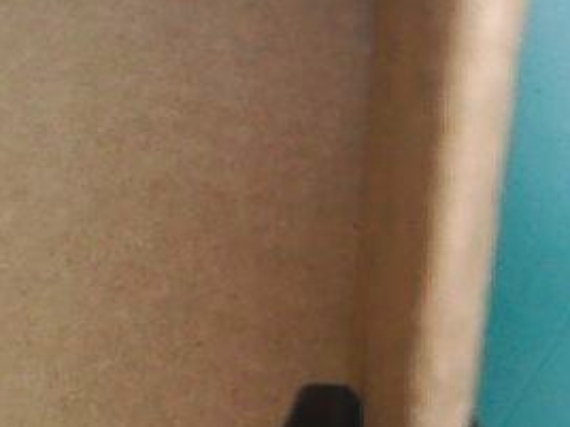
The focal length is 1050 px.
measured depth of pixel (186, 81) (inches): 6.7
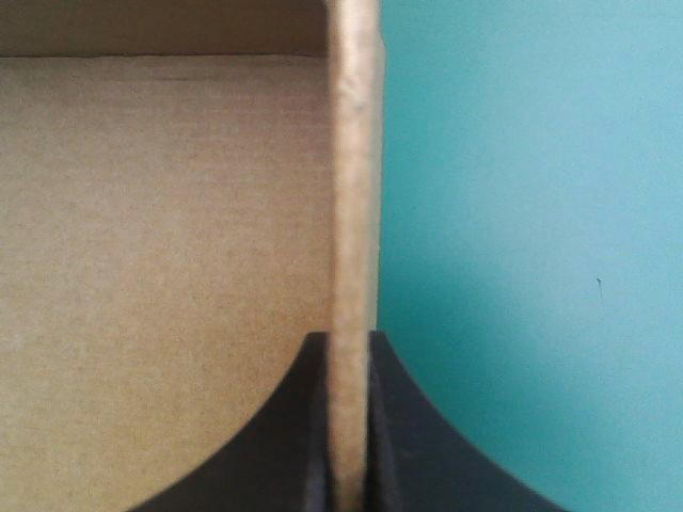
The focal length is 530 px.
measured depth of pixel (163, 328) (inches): 7.0
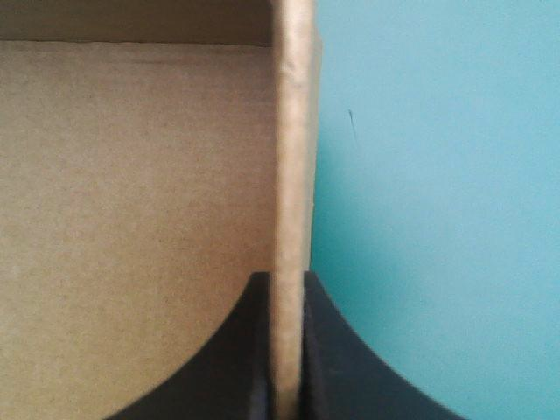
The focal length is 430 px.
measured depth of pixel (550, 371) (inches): 8.7
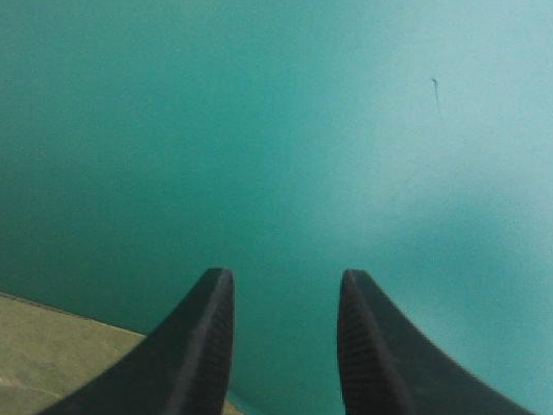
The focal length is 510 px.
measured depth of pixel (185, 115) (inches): 11.1
